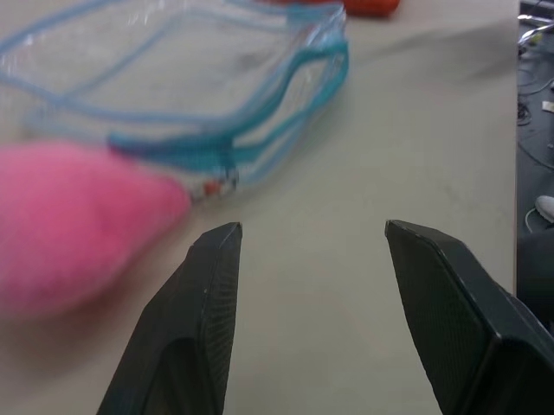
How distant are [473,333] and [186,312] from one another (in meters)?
0.050

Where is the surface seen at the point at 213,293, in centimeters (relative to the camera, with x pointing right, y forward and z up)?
(-1.2, 6.5, -1.6)

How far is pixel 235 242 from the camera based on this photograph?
0.291ft

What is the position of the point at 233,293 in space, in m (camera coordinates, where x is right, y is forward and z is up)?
(-0.010, 0.081, -0.020)

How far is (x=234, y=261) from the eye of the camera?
0.086 m

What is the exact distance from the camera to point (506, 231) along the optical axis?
7.57 inches

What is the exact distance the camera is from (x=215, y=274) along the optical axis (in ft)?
0.225

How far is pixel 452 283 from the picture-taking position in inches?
2.56

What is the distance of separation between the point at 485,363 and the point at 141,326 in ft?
0.197

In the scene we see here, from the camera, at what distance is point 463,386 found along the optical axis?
0.062 m

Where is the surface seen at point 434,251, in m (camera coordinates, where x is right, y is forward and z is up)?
(0.034, 0.073, -0.009)

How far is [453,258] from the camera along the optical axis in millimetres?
70

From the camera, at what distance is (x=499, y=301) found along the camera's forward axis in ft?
0.200

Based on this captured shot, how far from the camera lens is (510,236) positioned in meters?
0.189
